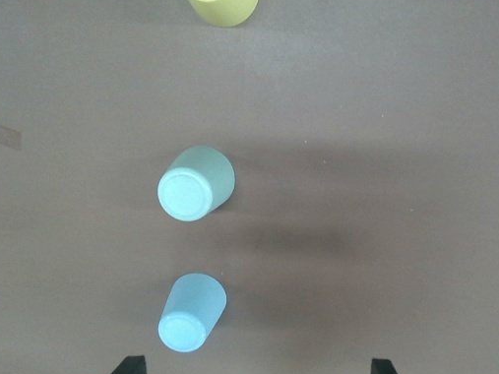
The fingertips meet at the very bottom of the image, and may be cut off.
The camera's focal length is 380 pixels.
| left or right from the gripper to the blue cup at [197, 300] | left |
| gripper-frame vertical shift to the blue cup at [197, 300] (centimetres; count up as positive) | -6.2 |
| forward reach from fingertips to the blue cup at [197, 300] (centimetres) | 29.4 |
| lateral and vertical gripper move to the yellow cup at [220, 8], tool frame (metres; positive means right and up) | (-0.048, 0.239) |
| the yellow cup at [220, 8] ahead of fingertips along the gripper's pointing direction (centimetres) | 21.2 |
